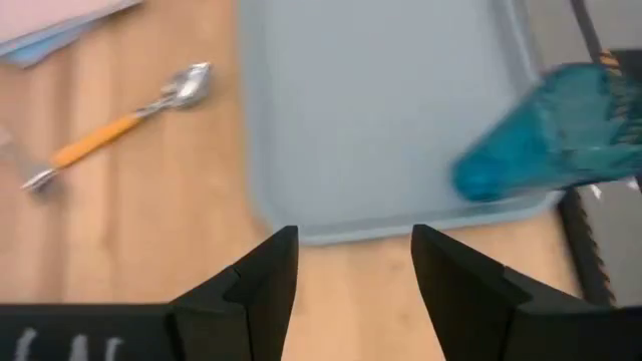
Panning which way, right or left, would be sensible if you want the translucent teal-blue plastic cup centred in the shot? right
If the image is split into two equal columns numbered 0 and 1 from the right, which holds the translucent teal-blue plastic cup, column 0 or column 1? column 0
